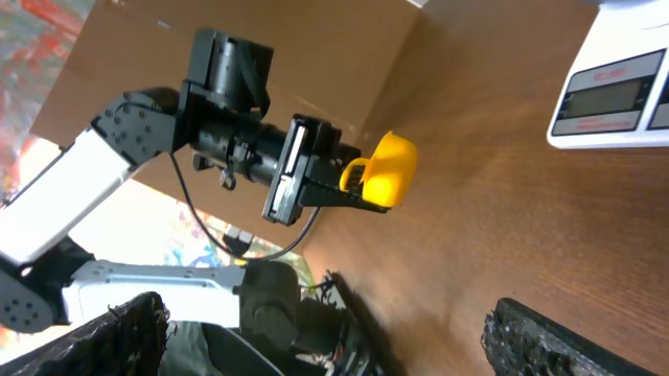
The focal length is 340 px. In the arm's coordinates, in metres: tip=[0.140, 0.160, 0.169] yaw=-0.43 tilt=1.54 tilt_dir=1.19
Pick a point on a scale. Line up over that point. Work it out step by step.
Scale: at (612, 110)
Going straight down, the gripper lands: below the image
Offset right in the image ≈ 0.107 m
Offset up in the image ≈ 0.170 m
Image right, in the arm's axes = (cos(yaw), sin(yaw)) = (cos(-0.43), sin(-0.43)) = (0.909, -0.417)
Image up, in the arm's axes = (-sin(yaw), cos(yaw)) = (0.417, 0.909)
Move = offset right × image right + offset up × image up = 0.107 × (0.909, -0.417) + 0.170 × (0.417, 0.909) = (0.168, 0.110) m
New position = tip + move = (0.140, 0.160) + (0.168, 0.110) = (0.308, 0.270) m
Distance to move = √(0.168² + 0.110²) = 0.201 m
Lined up to begin with (within 0.02 m)? 0.201 ≥ 0.02, so no
